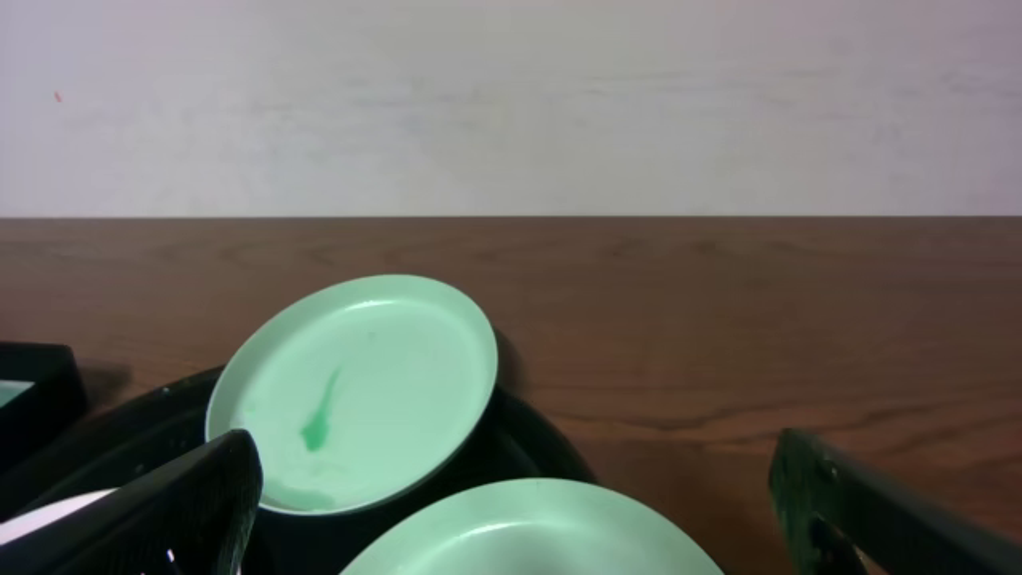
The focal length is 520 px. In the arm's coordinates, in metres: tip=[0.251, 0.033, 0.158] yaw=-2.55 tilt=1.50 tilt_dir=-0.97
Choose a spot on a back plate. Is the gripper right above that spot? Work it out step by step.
Back plate: pixel (355, 392)
Spot straight below the gripper: below the picture
Gap right in the picture ≈ -0.114 m
Gap up in the picture ≈ 0.193 m
Picture right, in the arm's axes = (cos(yaw), sin(yaw)) = (cos(-2.55), sin(-2.55)) = (-0.830, -0.558)
Picture up, in the arm's axes = (-sin(yaw), cos(yaw)) = (0.558, -0.830)
Move = gap right × picture right + gap up × picture up = -0.114 × (-0.830, -0.558) + 0.193 × (0.558, -0.830) = (0.202, -0.097) m
Goal = tip + move = (0.251, 0.033) + (0.202, -0.097) = (0.453, -0.064) m
Length of the move = √(0.202² + (-0.097)²) = 0.224 m
Lined up (within 0.02 m)? 0.224 ≥ 0.02, so no
